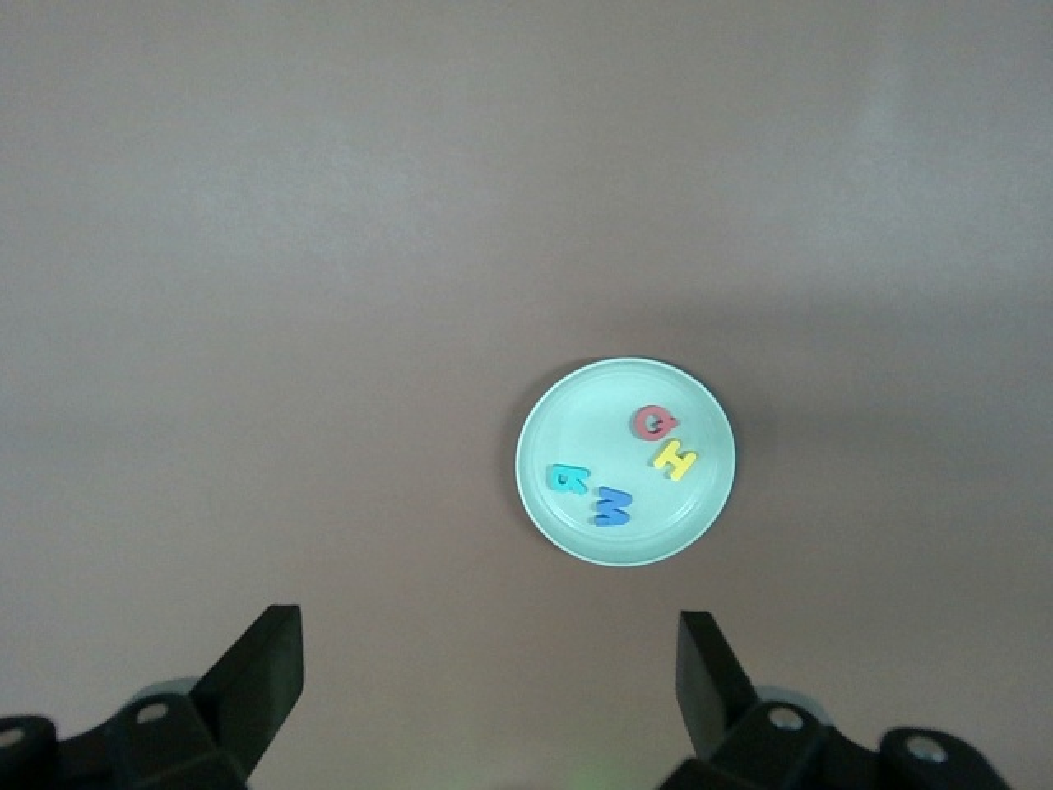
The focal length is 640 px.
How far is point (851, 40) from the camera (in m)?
0.527
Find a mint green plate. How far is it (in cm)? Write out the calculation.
Position in the image: (601, 492)
Edge pixels: (515, 461), (734, 461)
Size in pixels = 734 − 515 = 219 px
True size ≈ 20.0 cm
Depth = focal length × true size / size in pixels = 640 × 20.0 / 219 = 58.4 cm
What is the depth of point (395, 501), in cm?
61.4
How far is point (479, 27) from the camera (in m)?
0.522
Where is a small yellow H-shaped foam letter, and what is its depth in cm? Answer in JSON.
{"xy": [667, 460], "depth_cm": 59.4}
